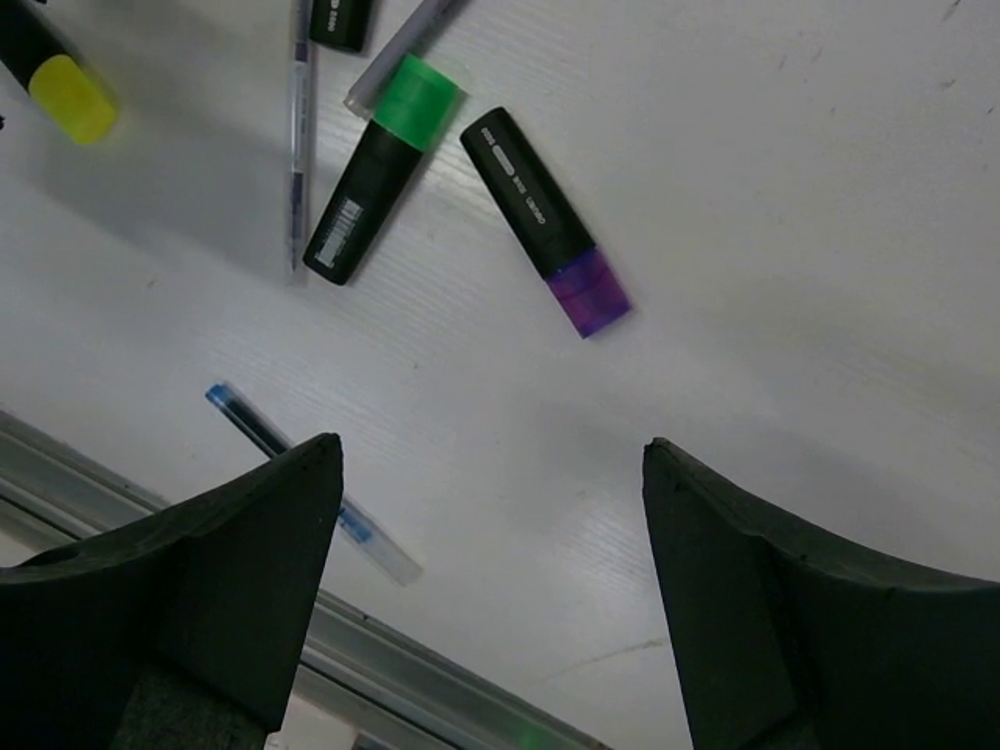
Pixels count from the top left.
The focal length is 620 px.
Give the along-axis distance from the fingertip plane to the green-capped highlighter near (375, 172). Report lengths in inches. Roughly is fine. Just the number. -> 6
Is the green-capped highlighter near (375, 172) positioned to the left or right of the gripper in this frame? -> left
